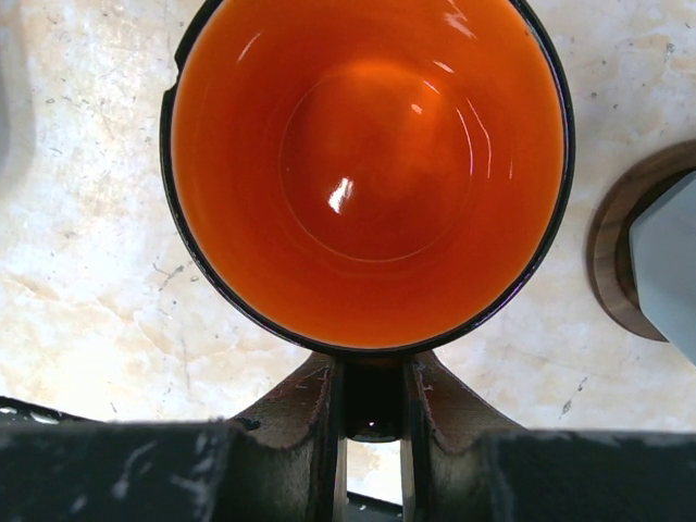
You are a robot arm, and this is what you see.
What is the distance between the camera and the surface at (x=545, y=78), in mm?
~96 mm
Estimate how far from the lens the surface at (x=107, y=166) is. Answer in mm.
~209 mm
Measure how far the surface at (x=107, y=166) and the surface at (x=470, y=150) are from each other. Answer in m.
~0.155 m
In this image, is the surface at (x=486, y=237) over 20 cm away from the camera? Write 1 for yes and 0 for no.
0
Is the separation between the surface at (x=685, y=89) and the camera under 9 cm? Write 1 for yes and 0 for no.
0
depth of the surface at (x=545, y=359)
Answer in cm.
~21.6 cm
